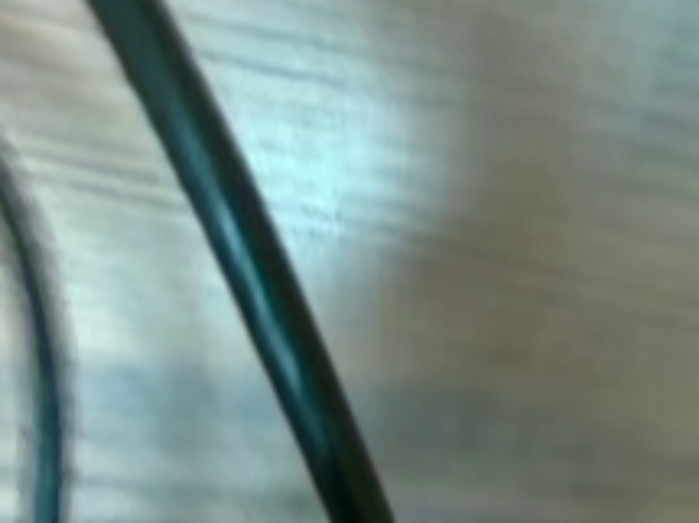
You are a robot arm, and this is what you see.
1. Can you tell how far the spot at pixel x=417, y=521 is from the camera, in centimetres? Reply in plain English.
The z-distance from the camera to the spot at pixel x=417, y=521 is 16.4 centimetres.
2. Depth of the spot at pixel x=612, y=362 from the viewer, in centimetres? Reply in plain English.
The spot at pixel x=612, y=362 sits 15.6 centimetres from the camera.
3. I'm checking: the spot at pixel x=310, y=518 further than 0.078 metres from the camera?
Yes.
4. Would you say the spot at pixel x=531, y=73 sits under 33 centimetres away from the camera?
Yes.
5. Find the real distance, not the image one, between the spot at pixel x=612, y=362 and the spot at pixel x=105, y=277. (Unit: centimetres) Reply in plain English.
The 3D distance between the spot at pixel x=612, y=362 and the spot at pixel x=105, y=277 comes to 7.7 centimetres.
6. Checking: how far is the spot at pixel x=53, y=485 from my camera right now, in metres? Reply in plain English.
The distance from the camera to the spot at pixel x=53, y=485 is 0.170 metres.
